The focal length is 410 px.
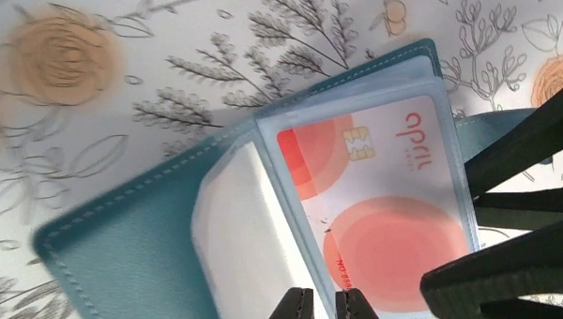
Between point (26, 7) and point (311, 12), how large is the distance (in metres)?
0.089

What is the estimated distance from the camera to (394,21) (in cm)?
16.1

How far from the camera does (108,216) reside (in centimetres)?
14.3

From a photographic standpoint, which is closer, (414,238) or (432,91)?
(432,91)

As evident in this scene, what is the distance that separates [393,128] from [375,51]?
0.049m

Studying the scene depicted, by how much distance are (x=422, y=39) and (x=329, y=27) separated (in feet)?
0.141

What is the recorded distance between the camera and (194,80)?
0.143 metres

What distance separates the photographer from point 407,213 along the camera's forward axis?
5.34 inches

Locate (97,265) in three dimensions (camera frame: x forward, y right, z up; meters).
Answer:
(0.146, -0.063, -0.037)

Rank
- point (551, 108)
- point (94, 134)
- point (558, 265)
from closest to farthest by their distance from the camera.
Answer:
point (558, 265)
point (551, 108)
point (94, 134)

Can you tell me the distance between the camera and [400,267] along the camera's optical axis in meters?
0.147

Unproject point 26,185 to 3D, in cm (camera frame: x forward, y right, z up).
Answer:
(13.5, -8.0, -0.8)

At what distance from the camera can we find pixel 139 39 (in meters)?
0.135

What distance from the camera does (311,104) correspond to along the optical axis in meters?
0.140

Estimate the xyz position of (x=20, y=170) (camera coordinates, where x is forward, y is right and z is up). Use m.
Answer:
(0.133, -0.081, -0.003)

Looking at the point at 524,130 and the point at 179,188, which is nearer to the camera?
the point at 524,130

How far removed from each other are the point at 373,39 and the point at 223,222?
93 mm

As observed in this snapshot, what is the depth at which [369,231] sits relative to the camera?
14.5 centimetres

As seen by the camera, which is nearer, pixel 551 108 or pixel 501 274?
pixel 501 274

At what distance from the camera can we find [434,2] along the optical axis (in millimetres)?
164

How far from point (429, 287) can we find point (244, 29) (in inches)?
4.08

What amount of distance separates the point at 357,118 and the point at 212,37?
57 millimetres

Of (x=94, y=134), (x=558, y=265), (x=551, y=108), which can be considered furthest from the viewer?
(x=94, y=134)
